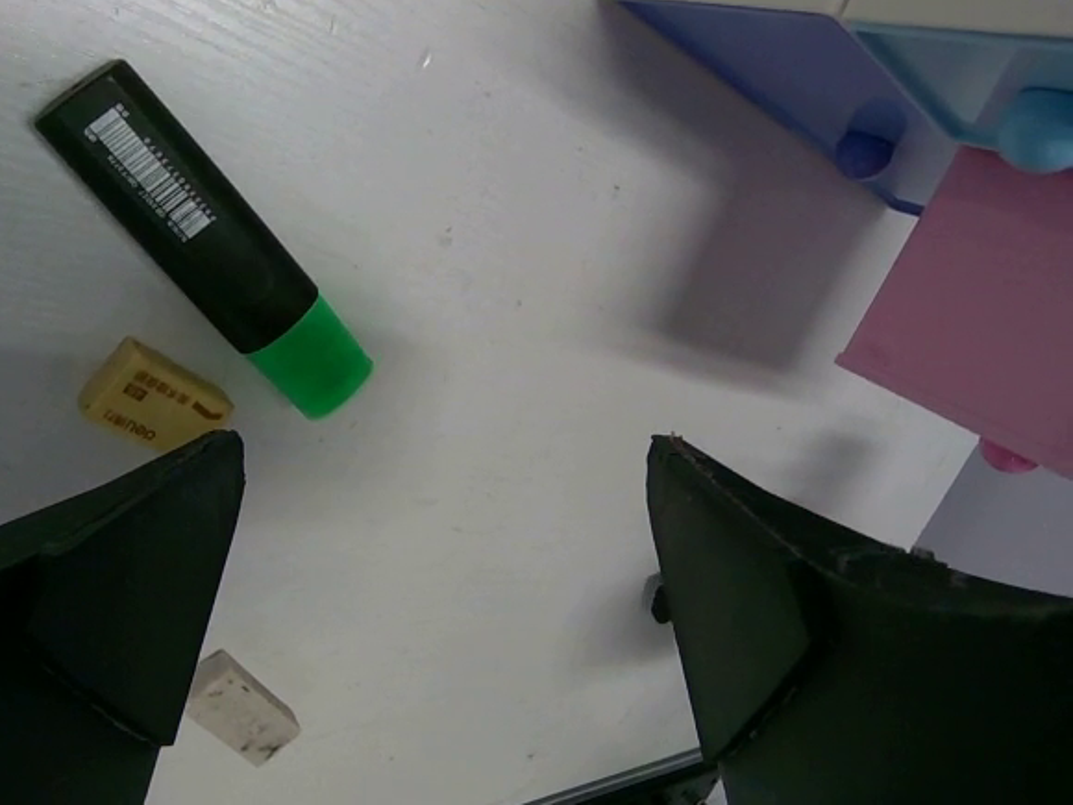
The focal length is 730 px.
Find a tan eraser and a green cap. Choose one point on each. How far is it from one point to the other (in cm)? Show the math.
Tan eraser: pixel (141, 393), depth ≈ 18.5 cm
Green cap: pixel (319, 365), depth ≈ 20.5 cm
Gap across the image ≈ 4.2 cm
Depth gap = 20.5 − 18.5 = 2.0 cm
Total distance = √(gap across the image² + depth gap²) = √(4.2² + 2.0²) = 4.7 cm
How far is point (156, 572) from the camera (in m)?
0.110
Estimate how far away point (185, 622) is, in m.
0.121
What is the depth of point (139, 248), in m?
0.182
